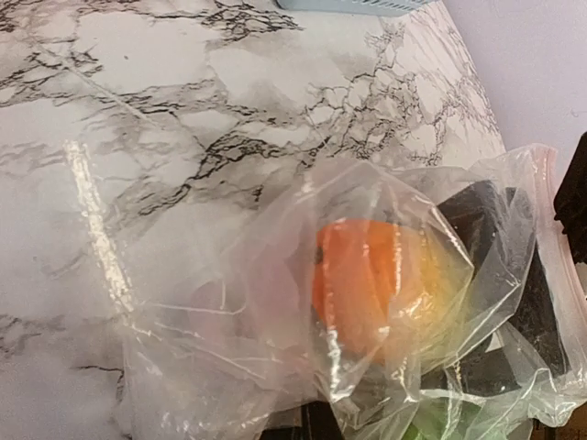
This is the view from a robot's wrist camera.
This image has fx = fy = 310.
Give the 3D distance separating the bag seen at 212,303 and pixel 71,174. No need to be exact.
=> The real-world distance between the bag seen at 212,303 and pixel 71,174 is approximately 0.06 m.
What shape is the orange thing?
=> It looks rounded.
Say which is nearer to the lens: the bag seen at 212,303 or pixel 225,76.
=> Between pixel 225,76 and the bag seen at 212,303, the nearer to the camera turns out to be the bag seen at 212,303.
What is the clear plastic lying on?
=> a marble-patterned surface
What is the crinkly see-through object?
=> It is a clear plastic bag.
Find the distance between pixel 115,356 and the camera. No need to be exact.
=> Along the camera's viewing axis, pixel 115,356 is 0.08 m out.
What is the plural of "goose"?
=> The plural of "goose" is "geese".
